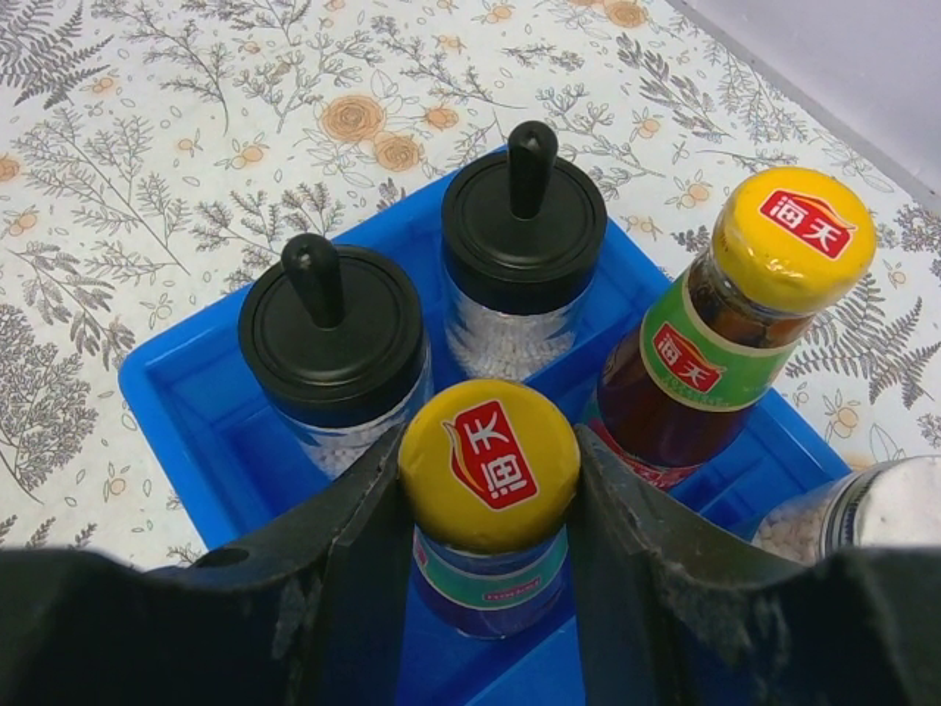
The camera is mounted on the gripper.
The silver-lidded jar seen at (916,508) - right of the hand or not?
yep
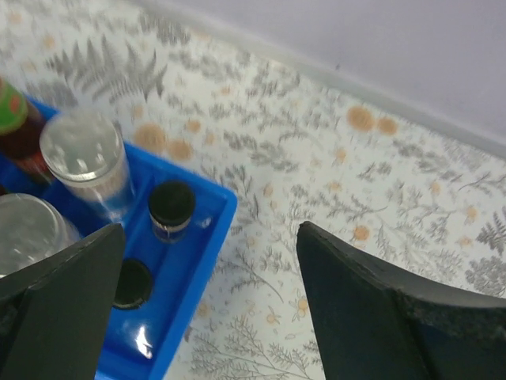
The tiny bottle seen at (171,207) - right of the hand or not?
nope
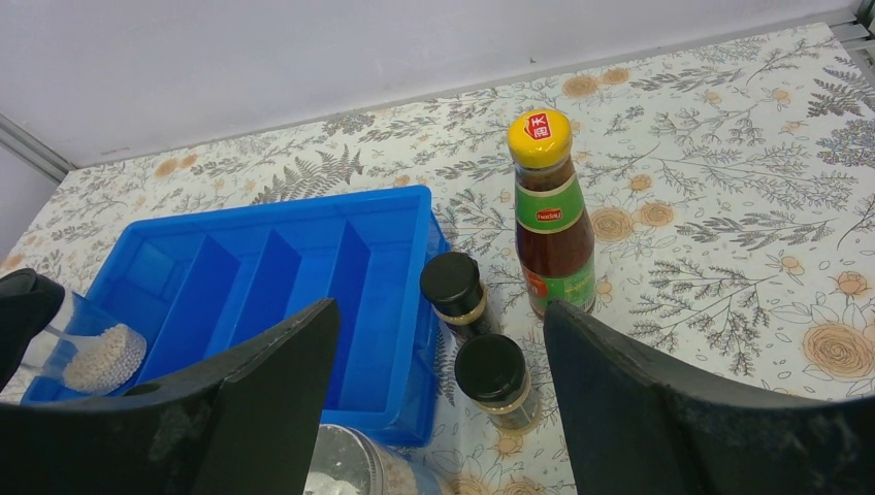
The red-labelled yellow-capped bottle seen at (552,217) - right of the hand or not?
yep
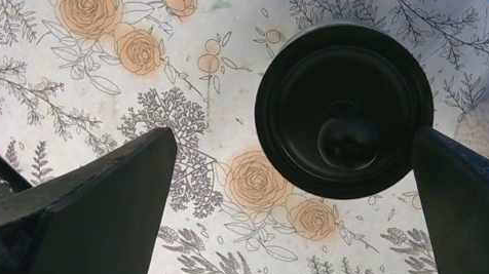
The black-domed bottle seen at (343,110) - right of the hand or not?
yep
